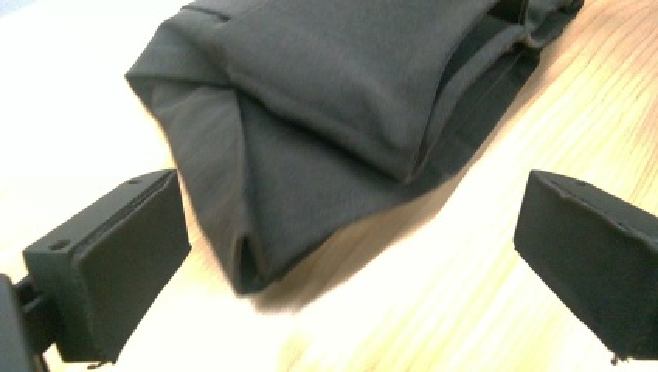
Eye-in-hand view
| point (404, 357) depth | 15.1 cm |
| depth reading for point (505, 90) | 21.8 cm |
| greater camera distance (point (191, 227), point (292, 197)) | point (191, 227) |
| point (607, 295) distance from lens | 6.5 cm |
